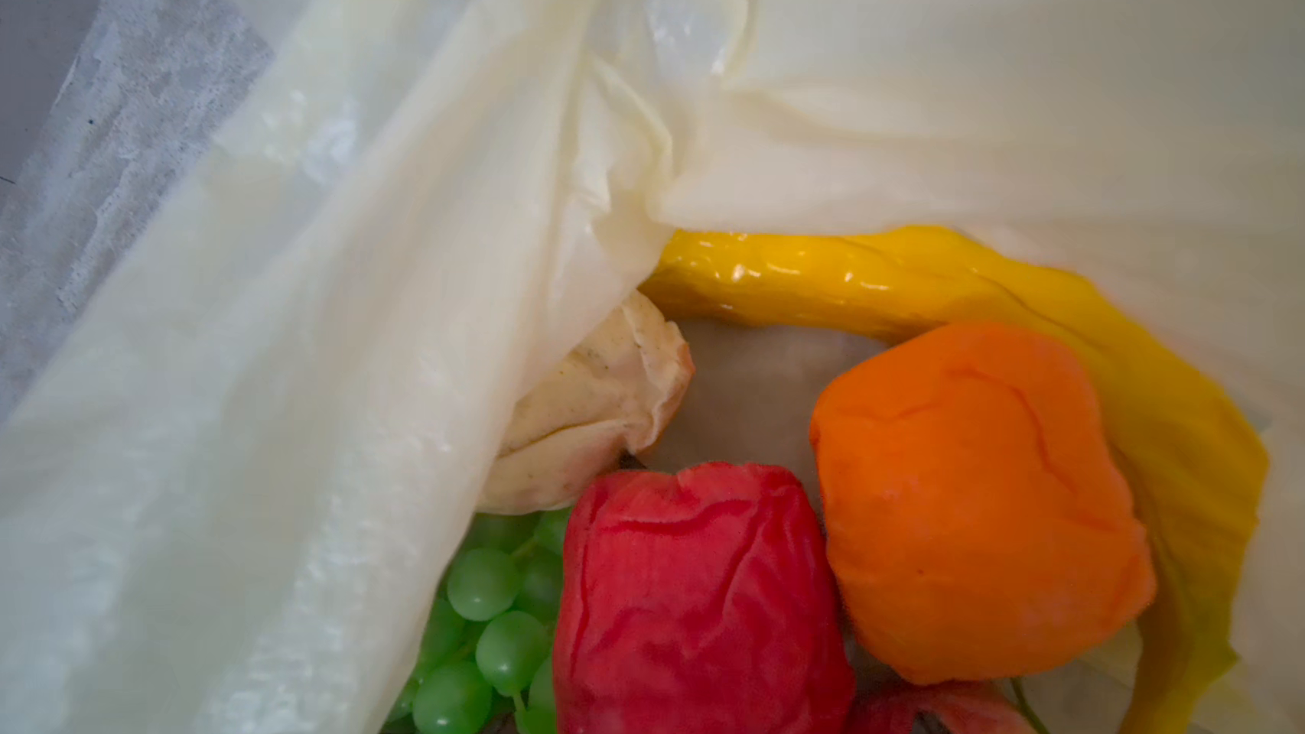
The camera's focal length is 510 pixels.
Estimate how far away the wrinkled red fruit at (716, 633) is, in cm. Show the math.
Actual size ≈ 5.4 cm
Edge pixels: (555, 648), (836, 623)
Apparent size = √((836 - 555)² + (648 - 623)²) = 282 px
Distance = focal length · actual size / apparent size = 510 · 5.4 / 282 = 9.8 cm
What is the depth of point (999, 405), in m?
0.08
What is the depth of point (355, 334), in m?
0.06
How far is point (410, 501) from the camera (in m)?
0.07
